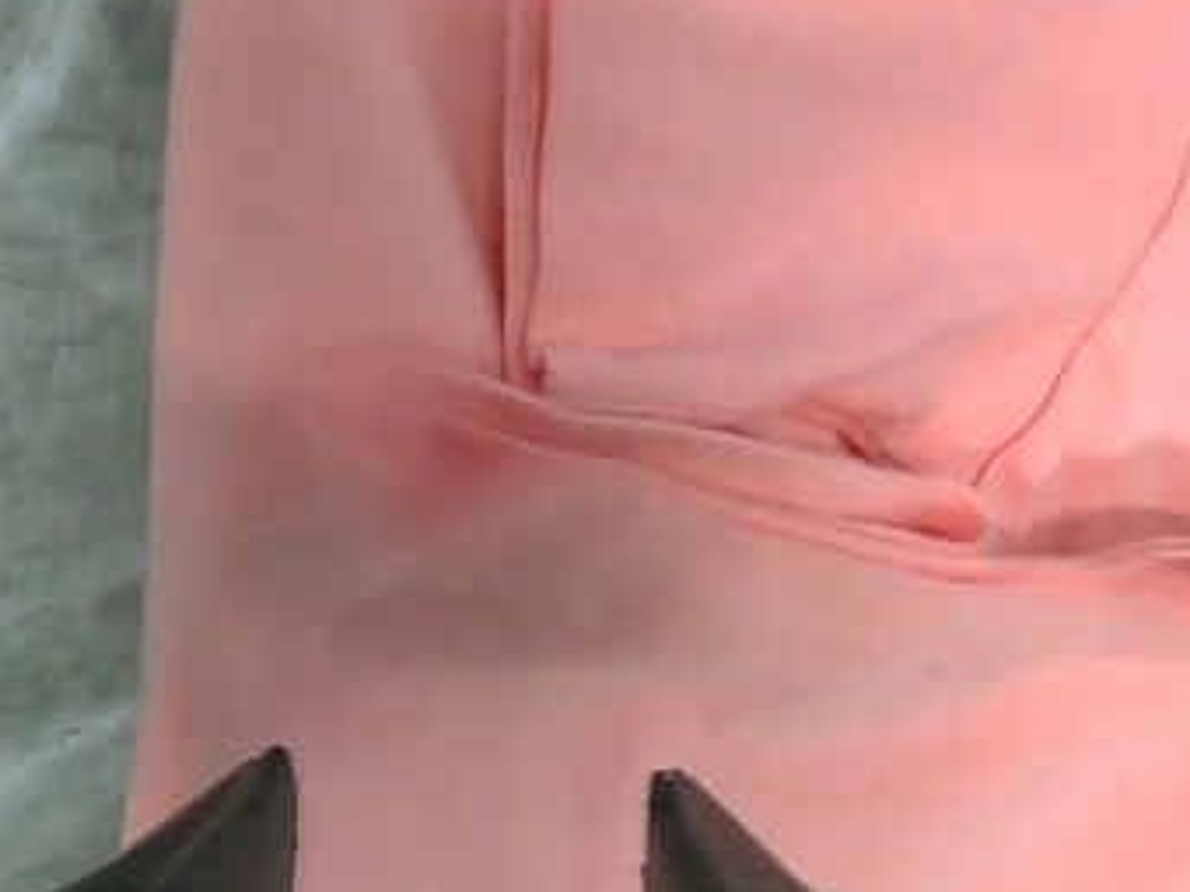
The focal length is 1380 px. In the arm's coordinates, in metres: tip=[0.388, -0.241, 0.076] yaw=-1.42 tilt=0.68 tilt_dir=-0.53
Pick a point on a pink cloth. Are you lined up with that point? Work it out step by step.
Pink cloth: at (796, 260)
Where the gripper would land if lowered straight down: (314, 636)
Error right in the image ≈ 0.077 m
Error up in the image ≈ 0.049 m
Image right, in the arm's axes = (cos(yaw), sin(yaw)) = (cos(-1.42), sin(-1.42)) = (0.150, -0.989)
Image up, in the arm's axes = (-sin(yaw), cos(yaw)) = (0.989, 0.150)
Move = error right × image right + error up × image up = 0.077 × (0.150, -0.989) + 0.049 × (0.989, 0.150) = (0.060, -0.069) m
New position = tip + move = (0.388, -0.241) + (0.060, -0.069) = (0.448, -0.310) m
Distance to move = √(0.060² + (-0.069)²) = 0.091 m
Lined up (within 0.02 m)? 0.091 ≥ 0.02, so no
